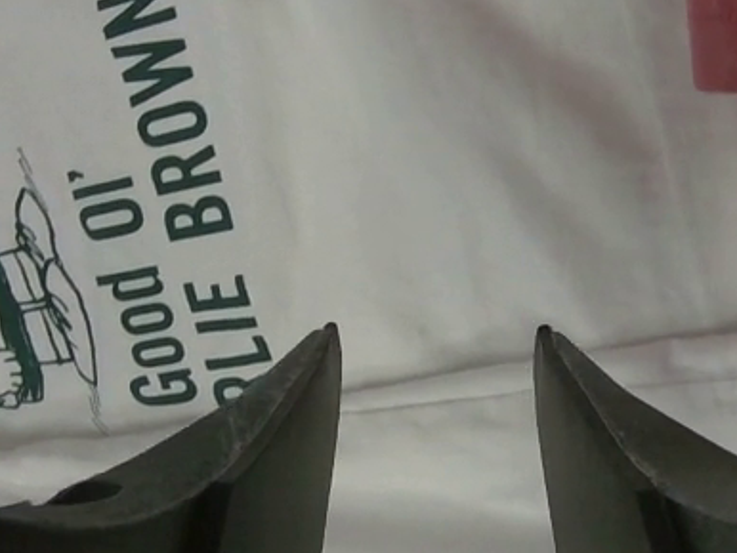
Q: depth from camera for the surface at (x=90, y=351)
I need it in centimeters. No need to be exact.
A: 32 cm
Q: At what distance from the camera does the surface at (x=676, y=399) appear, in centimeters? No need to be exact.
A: 23 cm
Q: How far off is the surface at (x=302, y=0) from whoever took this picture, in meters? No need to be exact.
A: 0.24 m
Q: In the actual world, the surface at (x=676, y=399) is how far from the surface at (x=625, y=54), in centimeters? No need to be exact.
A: 11 cm
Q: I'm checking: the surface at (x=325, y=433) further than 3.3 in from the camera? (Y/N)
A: Y
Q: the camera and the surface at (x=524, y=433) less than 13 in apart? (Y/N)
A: Y
